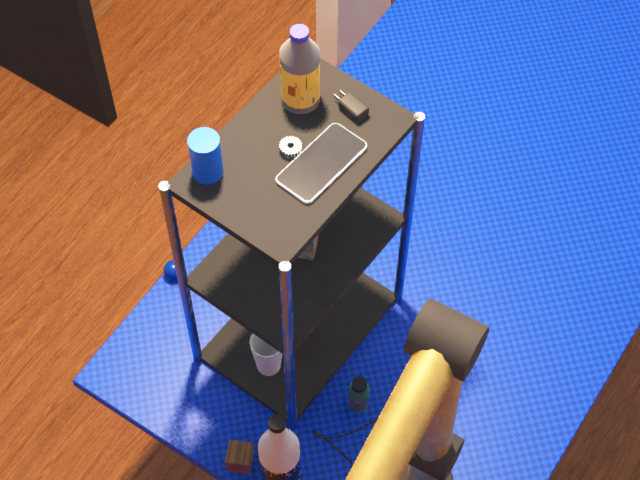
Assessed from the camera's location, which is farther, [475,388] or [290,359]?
[475,388]

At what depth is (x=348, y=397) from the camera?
2360 mm

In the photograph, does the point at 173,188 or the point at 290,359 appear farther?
the point at 290,359

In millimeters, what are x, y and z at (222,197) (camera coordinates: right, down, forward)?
(-156, -68, 1896)

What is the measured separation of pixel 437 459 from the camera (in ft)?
6.867

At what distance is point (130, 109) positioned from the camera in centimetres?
358.9

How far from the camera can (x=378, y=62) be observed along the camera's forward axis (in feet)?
9.402

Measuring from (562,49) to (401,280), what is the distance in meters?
0.827

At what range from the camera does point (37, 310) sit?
322.7 cm

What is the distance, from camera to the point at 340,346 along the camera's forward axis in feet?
8.024

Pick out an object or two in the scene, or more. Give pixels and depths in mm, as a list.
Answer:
- bottle (279,452): 2111 mm
- cylinder (205,155): 1842 mm

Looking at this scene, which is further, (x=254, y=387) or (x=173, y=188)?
(x=254, y=387)

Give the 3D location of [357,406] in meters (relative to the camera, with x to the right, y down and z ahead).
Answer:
(0.075, 0.332, 2.360)

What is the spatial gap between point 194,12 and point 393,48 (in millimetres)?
1108

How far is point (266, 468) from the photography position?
2.161 meters

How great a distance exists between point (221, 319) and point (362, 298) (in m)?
0.301

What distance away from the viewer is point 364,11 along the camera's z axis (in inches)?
136.62

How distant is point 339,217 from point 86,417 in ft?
3.790
